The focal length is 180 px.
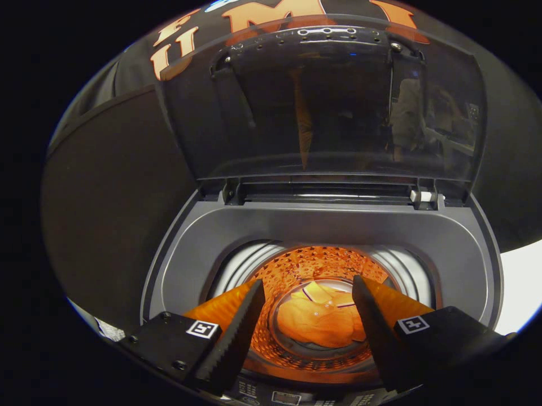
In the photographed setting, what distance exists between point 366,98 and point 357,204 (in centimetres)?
13.2

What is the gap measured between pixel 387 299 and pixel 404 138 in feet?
0.606

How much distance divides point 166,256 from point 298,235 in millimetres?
174

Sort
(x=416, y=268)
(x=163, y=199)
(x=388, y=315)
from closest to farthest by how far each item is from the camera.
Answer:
1. (x=388, y=315)
2. (x=416, y=268)
3. (x=163, y=199)

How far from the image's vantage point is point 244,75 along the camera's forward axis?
15.0 cm

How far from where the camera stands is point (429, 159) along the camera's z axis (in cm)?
14.6

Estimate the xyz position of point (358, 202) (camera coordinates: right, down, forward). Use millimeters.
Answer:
(92, -1, 177)

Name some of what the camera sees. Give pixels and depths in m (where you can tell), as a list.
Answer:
- clothes (319,318)
- washing machine lid (331,107): 0.157 m

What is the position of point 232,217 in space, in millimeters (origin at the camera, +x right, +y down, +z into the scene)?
(-49, 20, 226)

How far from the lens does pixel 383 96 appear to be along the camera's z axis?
4.98 inches

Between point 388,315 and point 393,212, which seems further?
point 393,212

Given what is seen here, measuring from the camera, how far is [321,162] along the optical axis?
0.670 ft

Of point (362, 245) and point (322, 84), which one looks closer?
point (322, 84)

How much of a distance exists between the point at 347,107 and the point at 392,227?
157 mm

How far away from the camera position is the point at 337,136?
17.7 centimetres

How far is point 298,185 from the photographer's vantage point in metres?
0.215

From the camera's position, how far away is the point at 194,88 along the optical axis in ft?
0.558

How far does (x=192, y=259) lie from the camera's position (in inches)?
8.23
